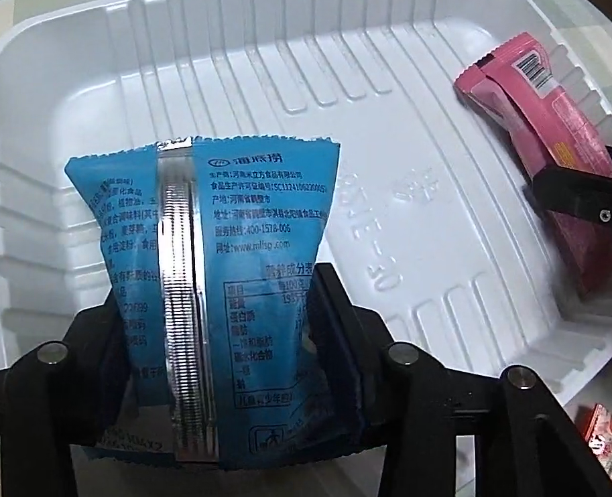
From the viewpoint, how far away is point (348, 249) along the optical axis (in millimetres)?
143

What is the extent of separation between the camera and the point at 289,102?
0.511ft

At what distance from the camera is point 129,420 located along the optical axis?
8.6 centimetres

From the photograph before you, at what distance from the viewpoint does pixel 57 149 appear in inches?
5.09

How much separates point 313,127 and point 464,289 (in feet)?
0.279

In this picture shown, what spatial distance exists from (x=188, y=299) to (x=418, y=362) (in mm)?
52

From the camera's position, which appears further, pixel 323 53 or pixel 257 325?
pixel 323 53

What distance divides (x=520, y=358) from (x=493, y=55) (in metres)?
0.135

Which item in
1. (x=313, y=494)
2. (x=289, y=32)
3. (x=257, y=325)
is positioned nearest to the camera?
(x=257, y=325)

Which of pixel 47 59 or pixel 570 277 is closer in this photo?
pixel 47 59

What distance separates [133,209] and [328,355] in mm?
58

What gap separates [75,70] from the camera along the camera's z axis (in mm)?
132

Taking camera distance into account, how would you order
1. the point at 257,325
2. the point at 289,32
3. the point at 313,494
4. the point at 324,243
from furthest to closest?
1. the point at 289,32
2. the point at 324,243
3. the point at 313,494
4. the point at 257,325

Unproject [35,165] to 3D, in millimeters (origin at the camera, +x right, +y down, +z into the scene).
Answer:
(-93, -26, 119)

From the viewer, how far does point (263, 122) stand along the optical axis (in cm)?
15.1

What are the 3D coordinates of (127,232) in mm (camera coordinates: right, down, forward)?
(-42, -3, 92)

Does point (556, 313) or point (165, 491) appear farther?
point (556, 313)

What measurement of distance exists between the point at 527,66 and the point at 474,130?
40 millimetres

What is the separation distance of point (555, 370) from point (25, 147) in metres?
0.210

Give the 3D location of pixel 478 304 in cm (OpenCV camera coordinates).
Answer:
(6.6, 2.3, 14.7)

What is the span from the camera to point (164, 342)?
8.7cm

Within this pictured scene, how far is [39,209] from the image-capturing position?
115mm

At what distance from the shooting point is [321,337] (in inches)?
3.88
